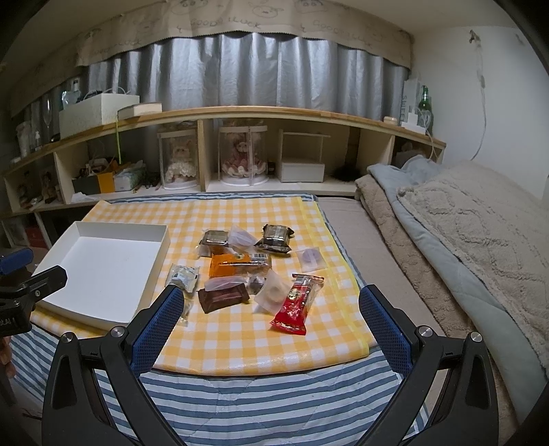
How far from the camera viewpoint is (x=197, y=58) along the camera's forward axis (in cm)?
68.4

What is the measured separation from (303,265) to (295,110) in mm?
466

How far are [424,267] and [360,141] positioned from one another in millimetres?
693

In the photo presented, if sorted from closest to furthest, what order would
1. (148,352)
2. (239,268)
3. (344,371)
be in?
(148,352) < (344,371) < (239,268)

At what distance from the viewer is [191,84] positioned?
2.430ft

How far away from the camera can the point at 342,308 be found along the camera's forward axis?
35.2 cm

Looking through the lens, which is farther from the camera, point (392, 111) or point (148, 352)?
point (392, 111)

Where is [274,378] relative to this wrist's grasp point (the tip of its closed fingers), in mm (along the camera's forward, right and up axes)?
(112, 6, -179)

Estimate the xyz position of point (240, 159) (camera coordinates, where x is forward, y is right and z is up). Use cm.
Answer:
(75.6, -11.1, 24.8)

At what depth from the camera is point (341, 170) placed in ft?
3.031

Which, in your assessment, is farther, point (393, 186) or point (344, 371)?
point (393, 186)

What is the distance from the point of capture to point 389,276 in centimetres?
44.1

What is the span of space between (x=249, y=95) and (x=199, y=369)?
961 mm

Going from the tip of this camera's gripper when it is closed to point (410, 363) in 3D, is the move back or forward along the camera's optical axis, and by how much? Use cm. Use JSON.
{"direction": "back", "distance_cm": 7.6}

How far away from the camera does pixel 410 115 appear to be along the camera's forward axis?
660mm

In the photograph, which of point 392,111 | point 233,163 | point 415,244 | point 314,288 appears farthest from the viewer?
point 392,111

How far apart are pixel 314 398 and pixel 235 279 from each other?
248mm

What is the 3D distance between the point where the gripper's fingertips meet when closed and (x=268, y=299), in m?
0.239

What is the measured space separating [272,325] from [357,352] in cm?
14.3

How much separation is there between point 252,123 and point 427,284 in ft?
2.341

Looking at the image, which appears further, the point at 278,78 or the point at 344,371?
the point at 278,78

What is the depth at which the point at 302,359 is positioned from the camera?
0.839 ft

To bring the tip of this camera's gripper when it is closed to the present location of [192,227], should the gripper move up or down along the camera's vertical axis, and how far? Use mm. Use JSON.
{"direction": "up", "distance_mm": 32}

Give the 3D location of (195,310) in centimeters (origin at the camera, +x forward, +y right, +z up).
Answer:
(34.0, -13.2, -15.1)

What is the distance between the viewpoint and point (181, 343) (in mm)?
273

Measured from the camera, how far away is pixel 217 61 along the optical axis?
712 mm

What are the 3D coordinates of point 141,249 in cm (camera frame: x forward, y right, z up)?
(43.7, -30.6, -5.6)
